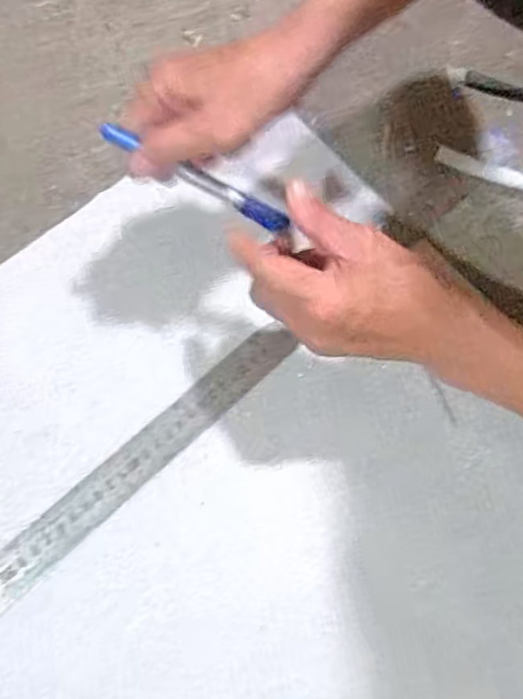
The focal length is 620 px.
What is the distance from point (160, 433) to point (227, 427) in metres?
0.047

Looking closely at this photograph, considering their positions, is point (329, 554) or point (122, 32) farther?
point (122, 32)

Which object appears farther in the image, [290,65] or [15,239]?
[15,239]

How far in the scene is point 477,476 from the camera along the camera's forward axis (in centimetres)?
47.3

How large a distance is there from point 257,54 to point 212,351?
229mm

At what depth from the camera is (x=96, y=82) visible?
0.522 m

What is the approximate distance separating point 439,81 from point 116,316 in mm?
353

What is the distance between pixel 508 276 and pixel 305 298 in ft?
0.791

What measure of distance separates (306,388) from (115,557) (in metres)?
0.169

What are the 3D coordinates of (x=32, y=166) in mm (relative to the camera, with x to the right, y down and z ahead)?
(-195, -156, 508)

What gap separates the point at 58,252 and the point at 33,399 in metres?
0.111

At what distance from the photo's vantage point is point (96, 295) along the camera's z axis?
1.596ft

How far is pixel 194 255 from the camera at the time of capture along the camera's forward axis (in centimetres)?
48.7

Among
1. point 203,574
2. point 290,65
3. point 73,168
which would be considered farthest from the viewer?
point 73,168

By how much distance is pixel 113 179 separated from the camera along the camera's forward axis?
1.657 feet

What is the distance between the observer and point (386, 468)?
1.549 feet

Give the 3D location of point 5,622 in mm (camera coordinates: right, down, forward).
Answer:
(-163, 163, 449)

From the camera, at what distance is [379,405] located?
0.478m

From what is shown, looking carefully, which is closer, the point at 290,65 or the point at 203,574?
the point at 290,65

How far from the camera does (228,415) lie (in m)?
0.476

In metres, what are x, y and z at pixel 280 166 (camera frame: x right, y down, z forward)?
(0.016, -0.155, 0.504)

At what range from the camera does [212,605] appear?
45.7 cm

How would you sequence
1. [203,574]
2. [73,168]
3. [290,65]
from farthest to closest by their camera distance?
[73,168], [203,574], [290,65]
